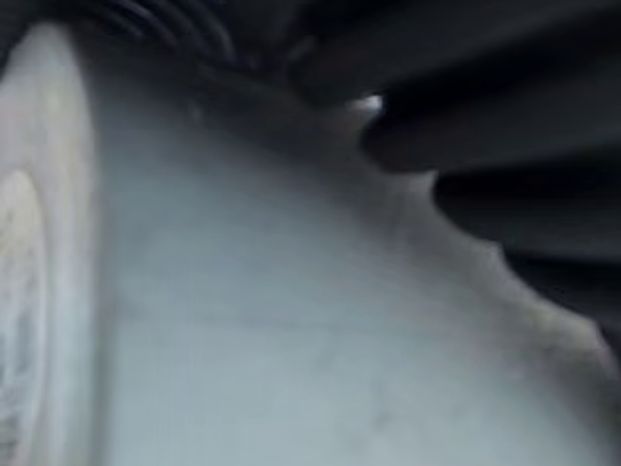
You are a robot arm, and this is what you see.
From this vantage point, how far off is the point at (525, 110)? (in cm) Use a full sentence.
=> Measured from the camera, the point at (525, 110) is 5.8 cm away.
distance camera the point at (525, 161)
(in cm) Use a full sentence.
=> The camera is separated from the point at (525, 161) by 6.2 cm.
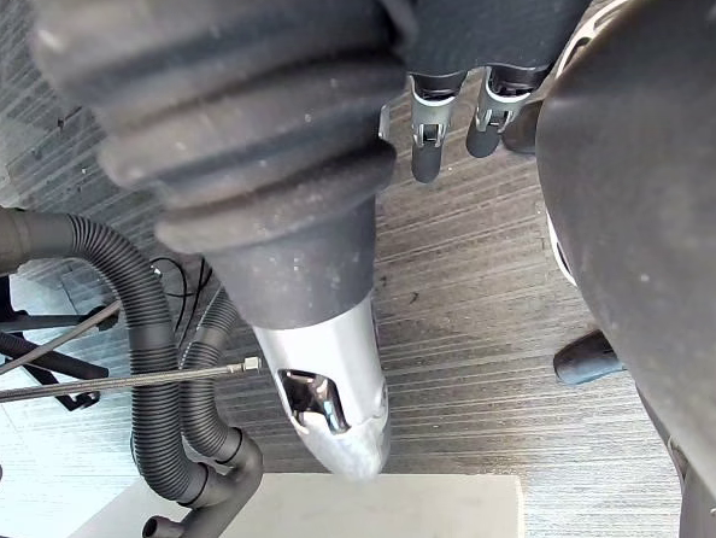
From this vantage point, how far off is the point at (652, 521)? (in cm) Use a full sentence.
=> Measured from the camera, the point at (652, 521) is 62.8 cm away.
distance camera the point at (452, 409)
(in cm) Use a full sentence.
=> The camera is separated from the point at (452, 409) by 68.3 cm.
